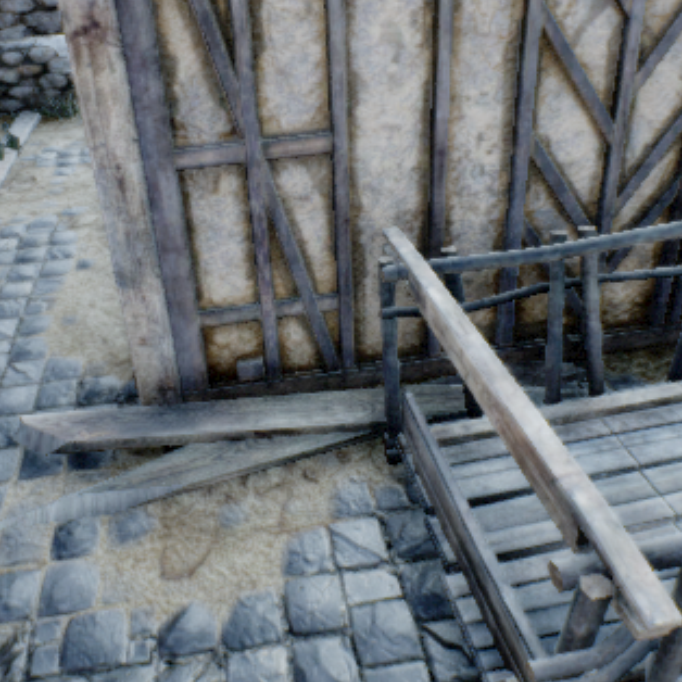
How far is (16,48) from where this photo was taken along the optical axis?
772 cm

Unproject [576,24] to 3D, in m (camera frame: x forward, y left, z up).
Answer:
(3.06, -1.07, 1.44)

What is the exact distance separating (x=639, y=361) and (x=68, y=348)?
134 inches

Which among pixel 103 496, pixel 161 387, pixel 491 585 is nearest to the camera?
pixel 491 585

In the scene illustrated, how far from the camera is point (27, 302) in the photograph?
4.79m

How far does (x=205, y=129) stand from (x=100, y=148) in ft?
1.57

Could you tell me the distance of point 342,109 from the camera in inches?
120

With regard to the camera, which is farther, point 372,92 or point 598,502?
point 372,92

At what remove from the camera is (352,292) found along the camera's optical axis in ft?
12.1

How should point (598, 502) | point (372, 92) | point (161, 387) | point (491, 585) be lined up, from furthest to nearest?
point (161, 387) > point (372, 92) > point (491, 585) > point (598, 502)

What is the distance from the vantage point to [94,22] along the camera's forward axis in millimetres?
2598

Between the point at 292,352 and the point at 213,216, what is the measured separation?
0.94 meters

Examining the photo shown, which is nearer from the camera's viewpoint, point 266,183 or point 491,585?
point 491,585

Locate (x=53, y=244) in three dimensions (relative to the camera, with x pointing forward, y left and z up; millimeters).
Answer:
(5466, 2378, 797)

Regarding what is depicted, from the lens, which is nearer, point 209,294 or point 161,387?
point 209,294

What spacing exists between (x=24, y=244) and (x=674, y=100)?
4.73 metres

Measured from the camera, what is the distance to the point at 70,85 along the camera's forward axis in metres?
8.02

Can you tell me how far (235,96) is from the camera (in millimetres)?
2900

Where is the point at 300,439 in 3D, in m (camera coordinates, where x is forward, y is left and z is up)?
(3.69, 0.22, -0.47)

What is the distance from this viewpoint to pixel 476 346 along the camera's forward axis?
2565mm

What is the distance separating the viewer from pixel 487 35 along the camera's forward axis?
300 cm

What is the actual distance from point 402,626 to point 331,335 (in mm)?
1422

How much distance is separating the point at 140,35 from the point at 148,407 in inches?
78.3
